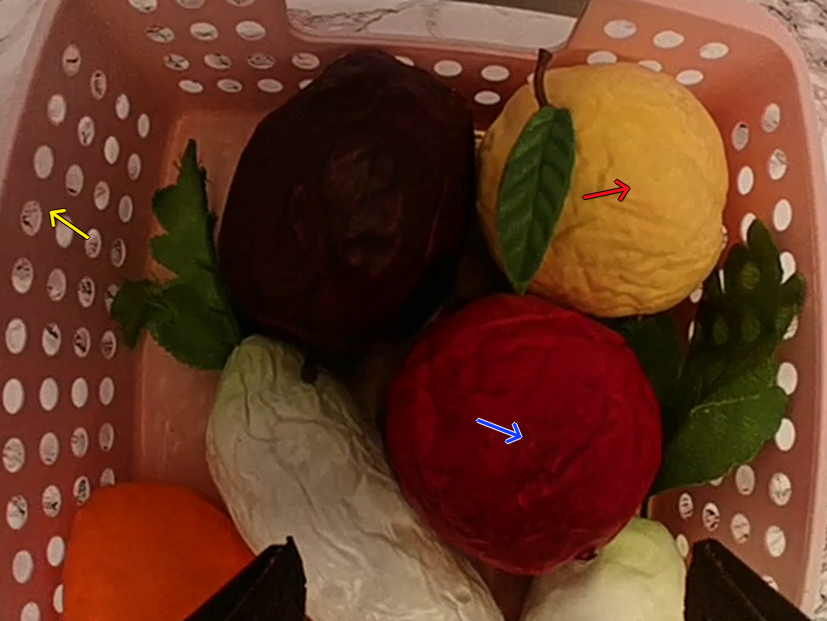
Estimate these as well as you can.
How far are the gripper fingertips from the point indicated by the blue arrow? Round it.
approx. 3 cm
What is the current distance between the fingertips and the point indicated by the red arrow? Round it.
approx. 9 cm
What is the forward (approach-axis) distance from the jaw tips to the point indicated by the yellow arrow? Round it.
approx. 5 cm
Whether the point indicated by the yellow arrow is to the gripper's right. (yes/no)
no
